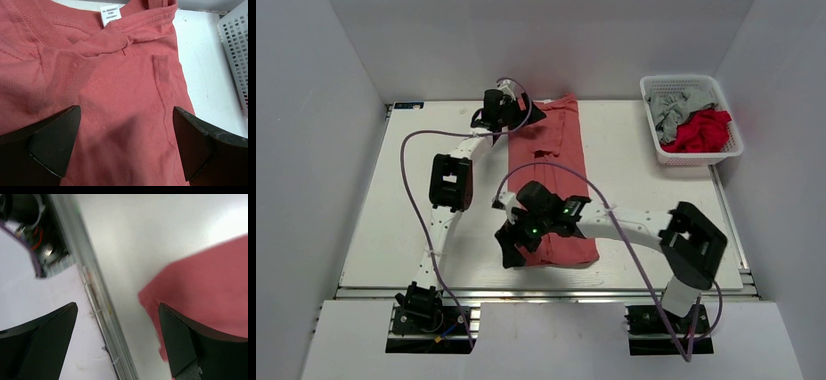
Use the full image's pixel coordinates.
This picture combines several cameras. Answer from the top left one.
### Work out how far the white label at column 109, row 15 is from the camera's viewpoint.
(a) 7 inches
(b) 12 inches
(a) 7 inches

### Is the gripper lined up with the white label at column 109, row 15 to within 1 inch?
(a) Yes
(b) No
(b) No

